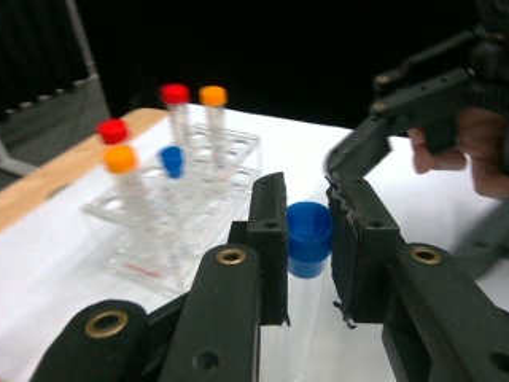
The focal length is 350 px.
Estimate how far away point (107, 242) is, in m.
0.331
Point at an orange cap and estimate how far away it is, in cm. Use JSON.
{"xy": [120, 155], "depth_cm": 22.9}
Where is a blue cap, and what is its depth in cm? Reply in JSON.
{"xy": [309, 217], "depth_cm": 9.2}
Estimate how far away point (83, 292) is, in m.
0.287
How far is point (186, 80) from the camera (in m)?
1.312
